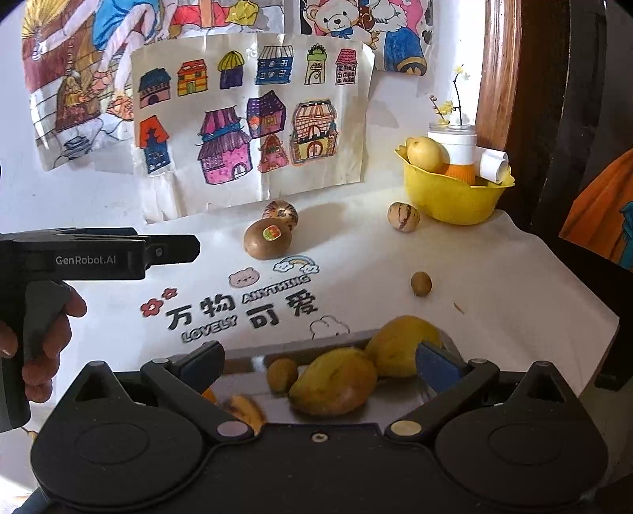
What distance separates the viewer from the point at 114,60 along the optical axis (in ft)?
0.76

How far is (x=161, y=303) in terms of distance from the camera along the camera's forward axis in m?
0.33

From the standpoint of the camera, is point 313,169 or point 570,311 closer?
point 570,311

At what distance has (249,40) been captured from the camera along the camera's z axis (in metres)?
0.29

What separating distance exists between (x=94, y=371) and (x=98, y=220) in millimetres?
404

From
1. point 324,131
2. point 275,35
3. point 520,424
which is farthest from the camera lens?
point 324,131

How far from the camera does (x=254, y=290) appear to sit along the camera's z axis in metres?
0.35

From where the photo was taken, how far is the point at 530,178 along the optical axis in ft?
1.77

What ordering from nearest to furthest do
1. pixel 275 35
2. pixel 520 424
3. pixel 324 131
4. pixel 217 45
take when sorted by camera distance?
pixel 520 424, pixel 217 45, pixel 275 35, pixel 324 131

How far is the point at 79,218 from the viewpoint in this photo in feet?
1.08

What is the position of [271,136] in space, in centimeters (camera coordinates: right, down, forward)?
(-7.2, -20.0, 40.0)

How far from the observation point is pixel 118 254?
119mm

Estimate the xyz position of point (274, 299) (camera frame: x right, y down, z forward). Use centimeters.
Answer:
(-5.3, 3.2, 34.1)

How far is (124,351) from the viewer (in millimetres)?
270

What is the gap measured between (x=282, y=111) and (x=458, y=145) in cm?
27.1

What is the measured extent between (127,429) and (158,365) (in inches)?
1.38

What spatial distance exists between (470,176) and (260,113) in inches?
13.28

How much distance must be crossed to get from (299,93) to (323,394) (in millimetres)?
397

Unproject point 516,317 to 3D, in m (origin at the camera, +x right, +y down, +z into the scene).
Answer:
(0.247, 0.056, 0.311)

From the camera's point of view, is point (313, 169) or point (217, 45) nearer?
point (217, 45)

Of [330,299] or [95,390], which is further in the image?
[330,299]

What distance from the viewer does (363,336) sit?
0.939 ft

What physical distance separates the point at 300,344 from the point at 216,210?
0.27 meters
